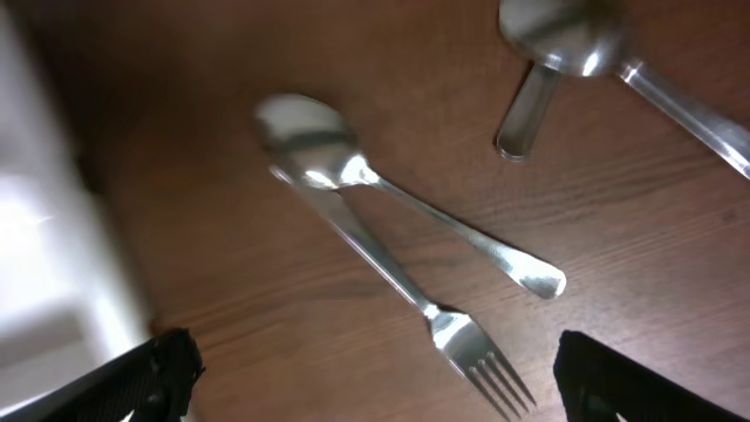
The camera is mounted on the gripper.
(1) Sideways move to line up with the spoon at 311,141, please. Reply in plain English.
Solution: The side-to-side move that centers the gripper on the spoon at 311,141 is 33 millimeters to the left.
(2) How far do I shift left or right to line up with the fork at 462,340? Reply in plain English.
Solution: Taken left-right from the claw, the fork at 462,340 is located 51 millimeters to the right.
(3) What distance along the pointing axis separates the jaws from the fork at 462,340? Reply in plain English.
Solution: The along-axis distance from the fingertips to the fork at 462,340 works out to 93 millimeters.
(4) Depth to the spoon at 311,141, please. Reply in plain English.
Solution: The spoon at 311,141 appears at a camera distance of 204 millimeters.
(5) What up/down adjustment of the end effector, in its own frame, centers it on the spoon at 311,141? Reply in plain English.
Solution: The gripper's vertical error to the spoon at 311,141, expressed in its own frame, is 20 millimeters up.
